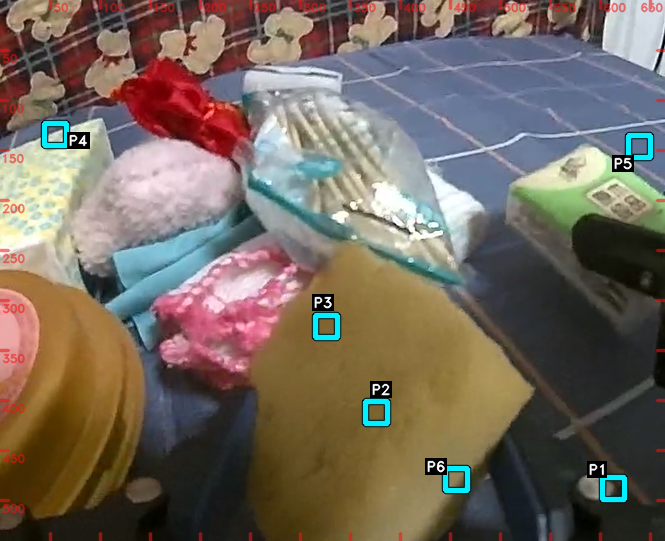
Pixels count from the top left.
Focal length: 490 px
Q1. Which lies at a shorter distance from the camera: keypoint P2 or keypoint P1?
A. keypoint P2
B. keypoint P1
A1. B

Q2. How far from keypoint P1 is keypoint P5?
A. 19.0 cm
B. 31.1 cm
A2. B

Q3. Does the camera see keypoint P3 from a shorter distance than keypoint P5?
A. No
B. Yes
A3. B

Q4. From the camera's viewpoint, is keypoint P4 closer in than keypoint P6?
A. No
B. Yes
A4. A

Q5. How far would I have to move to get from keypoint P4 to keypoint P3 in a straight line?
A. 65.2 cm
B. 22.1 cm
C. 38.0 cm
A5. B

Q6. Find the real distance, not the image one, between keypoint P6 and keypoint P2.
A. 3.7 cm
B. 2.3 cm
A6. B

